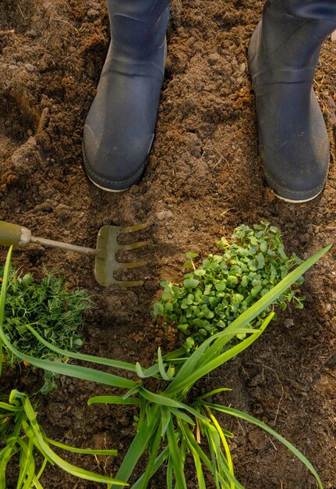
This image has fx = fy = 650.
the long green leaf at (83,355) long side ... 16.0 cm
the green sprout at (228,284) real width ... 13.3 cm
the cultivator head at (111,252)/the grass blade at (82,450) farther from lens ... the cultivator head
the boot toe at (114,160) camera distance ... 110.4 cm
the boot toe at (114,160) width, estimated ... 10.6 cm
